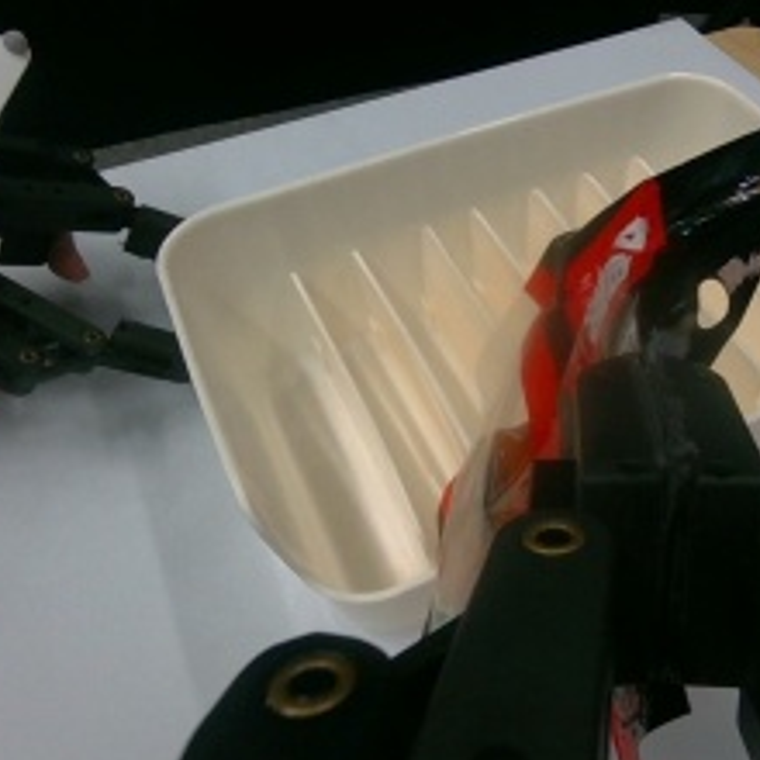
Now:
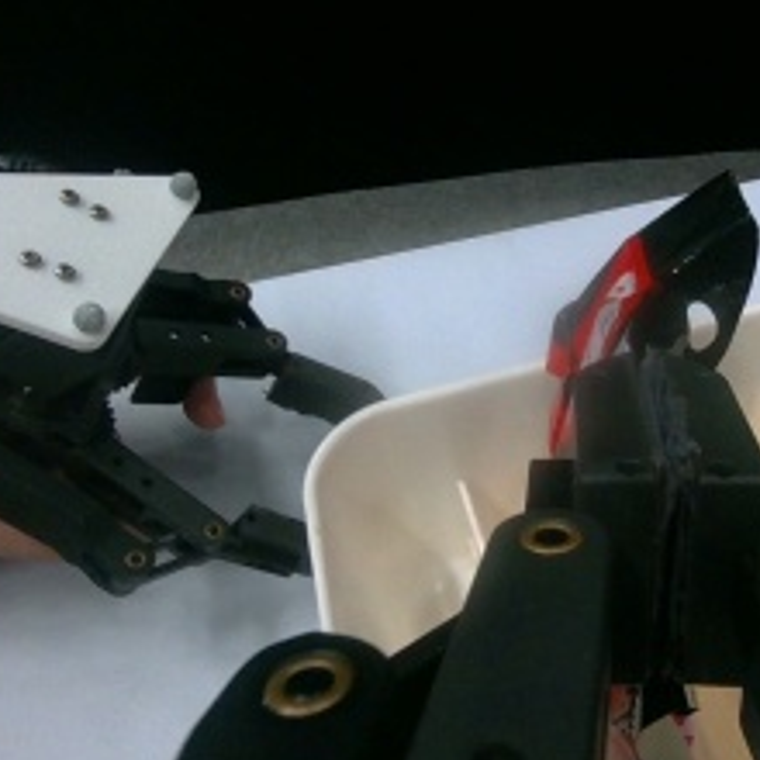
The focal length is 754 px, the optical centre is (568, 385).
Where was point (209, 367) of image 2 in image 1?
[65, 221]
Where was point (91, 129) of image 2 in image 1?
out of view
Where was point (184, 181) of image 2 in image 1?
[15, 38]
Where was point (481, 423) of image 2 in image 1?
[302, 224]
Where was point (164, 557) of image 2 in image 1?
[52, 362]
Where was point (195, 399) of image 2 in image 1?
[57, 256]
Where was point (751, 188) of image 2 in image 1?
[546, 59]
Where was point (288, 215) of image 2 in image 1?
[129, 156]
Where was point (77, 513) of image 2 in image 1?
out of view
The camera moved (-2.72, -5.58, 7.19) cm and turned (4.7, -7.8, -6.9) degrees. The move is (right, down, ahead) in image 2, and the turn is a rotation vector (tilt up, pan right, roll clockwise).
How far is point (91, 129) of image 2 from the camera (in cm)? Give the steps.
Same point in image 1: out of view, so can't triangulate
Estimated depth ~ 105.7 cm
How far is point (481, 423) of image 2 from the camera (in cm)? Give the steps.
Same point in image 1: (302, 224)
Lens distortion: small
Without the rotation = (302, 224) rotated by (-4.7, 7.8, 6.9) degrees = (432, 269)
Shift in y = 269 - 423 = -154 px
Pixels from centre = 269 - 385 = -116 px
Depth = (focal length * move down - pixels from centre * move ahead) / shift = (754 * (-5.58) - (-116) * 7.19) / (-154) = (-4207.32 - (-834.04)) / (-154) = -3373.28 / (-154) = 21.9 cm
